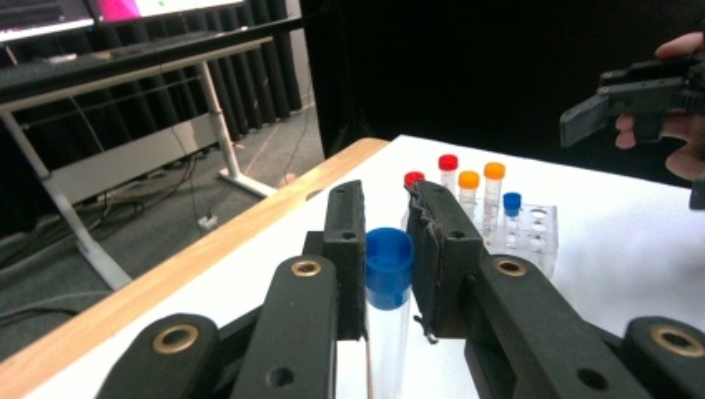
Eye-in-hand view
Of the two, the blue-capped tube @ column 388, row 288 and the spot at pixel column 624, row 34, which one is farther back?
spot at pixel column 624, row 34
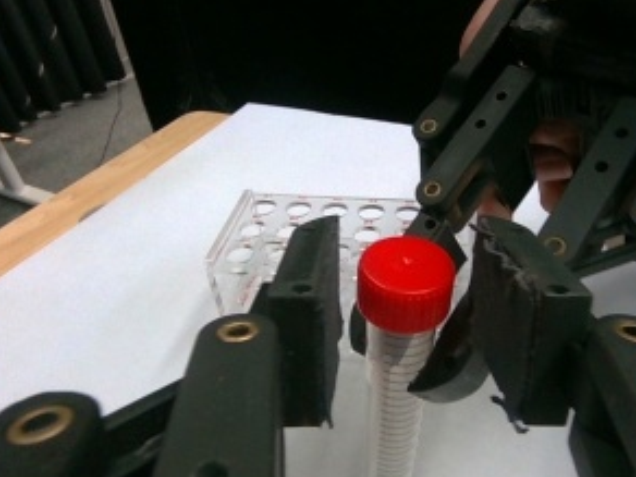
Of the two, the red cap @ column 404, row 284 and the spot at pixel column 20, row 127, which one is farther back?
spot at pixel column 20, row 127
